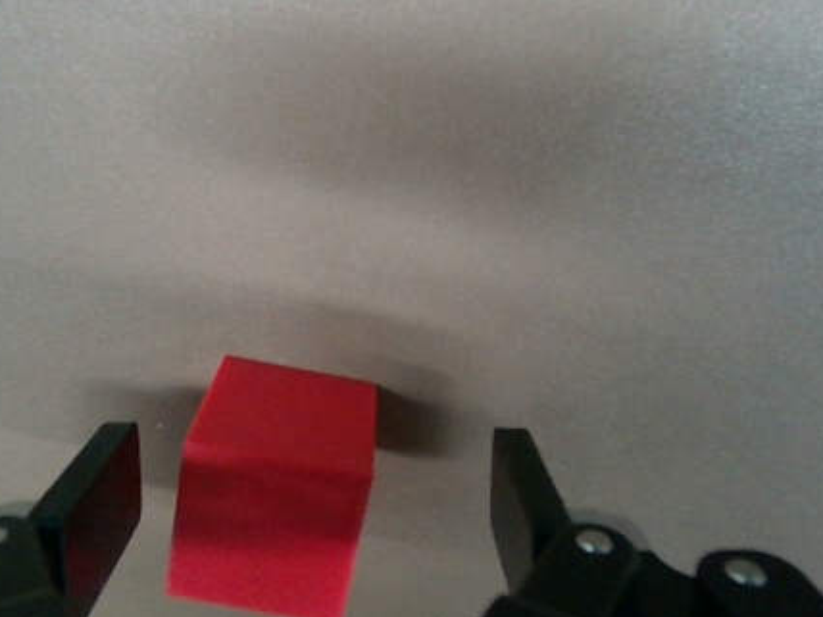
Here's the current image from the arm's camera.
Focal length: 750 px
red cube pixel = 270,489
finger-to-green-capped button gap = not in this picture
